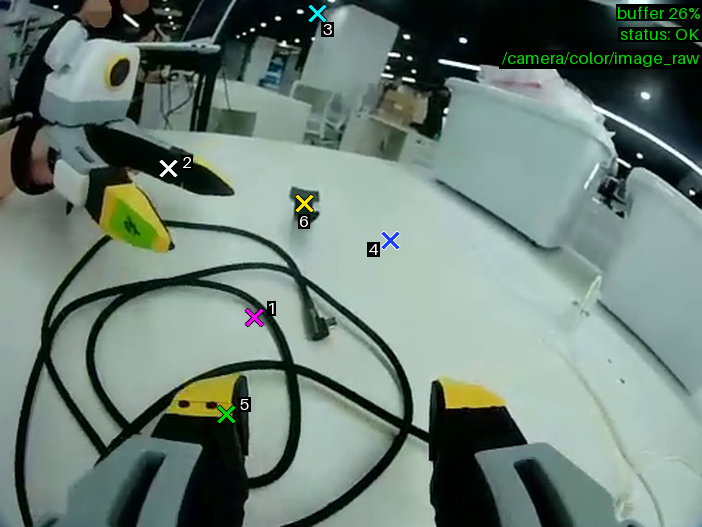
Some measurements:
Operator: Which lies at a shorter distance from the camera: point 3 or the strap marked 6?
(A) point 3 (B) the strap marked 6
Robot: B
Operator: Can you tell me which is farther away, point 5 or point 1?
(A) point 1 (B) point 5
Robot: A
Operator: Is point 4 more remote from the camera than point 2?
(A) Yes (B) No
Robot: A
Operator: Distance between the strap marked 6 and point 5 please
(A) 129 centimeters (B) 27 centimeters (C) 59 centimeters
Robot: B
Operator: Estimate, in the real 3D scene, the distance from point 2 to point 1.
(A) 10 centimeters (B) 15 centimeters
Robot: B
